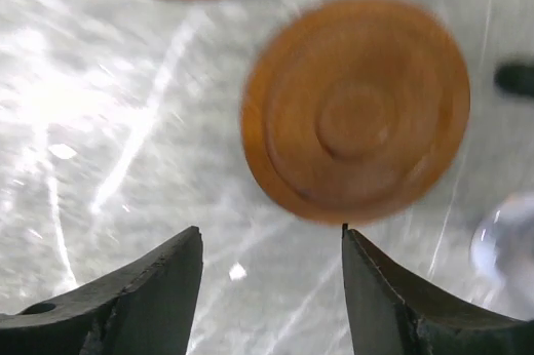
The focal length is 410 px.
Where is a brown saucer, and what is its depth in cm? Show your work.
Location: (356, 106)
Endpoints: (242, 109), (468, 109)
Size in the image = 468 − 242 = 226 px
Physical size ≈ 11.0 cm
Depth = focal length × physical size ÷ size in the image = 410 × 11.0 ÷ 226 = 20.0 cm
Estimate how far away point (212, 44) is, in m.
0.172
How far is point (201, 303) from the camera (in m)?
0.229
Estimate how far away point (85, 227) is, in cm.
19.9
